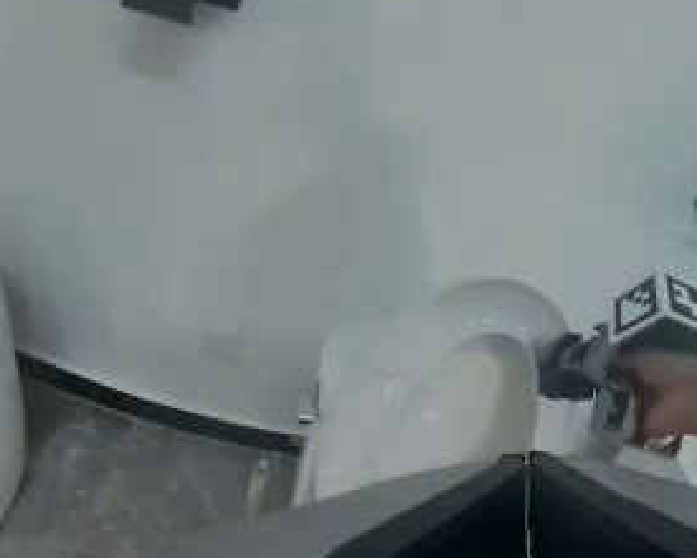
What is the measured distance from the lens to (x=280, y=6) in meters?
0.567

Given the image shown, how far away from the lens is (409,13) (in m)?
0.541

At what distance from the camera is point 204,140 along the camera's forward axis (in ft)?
2.285

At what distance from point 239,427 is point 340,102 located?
83.8 centimetres

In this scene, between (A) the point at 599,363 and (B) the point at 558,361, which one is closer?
(A) the point at 599,363

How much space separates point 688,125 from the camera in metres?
0.515

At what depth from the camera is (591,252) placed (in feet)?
2.256

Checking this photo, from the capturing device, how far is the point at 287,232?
2.491ft

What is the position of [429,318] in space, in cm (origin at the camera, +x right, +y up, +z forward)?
(9.1, -4.6, 43.9)

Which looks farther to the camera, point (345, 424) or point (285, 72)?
point (285, 72)

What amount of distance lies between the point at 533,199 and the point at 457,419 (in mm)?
429

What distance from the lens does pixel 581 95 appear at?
54.3 centimetres

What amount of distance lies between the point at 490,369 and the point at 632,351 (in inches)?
9.25

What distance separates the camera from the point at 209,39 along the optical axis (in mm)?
609

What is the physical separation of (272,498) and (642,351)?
38.85 inches

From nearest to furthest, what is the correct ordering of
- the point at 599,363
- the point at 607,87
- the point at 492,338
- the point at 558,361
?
the point at 599,363, the point at 558,361, the point at 492,338, the point at 607,87

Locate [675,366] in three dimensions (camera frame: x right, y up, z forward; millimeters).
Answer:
(256, -78, 229)

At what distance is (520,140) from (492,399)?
44.8 cm

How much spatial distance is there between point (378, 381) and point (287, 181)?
41.0cm

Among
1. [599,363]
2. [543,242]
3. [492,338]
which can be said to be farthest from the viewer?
[543,242]

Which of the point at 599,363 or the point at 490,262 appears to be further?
the point at 490,262

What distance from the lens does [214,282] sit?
83.9 cm

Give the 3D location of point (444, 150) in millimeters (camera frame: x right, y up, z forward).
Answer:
(157, 226, 640)
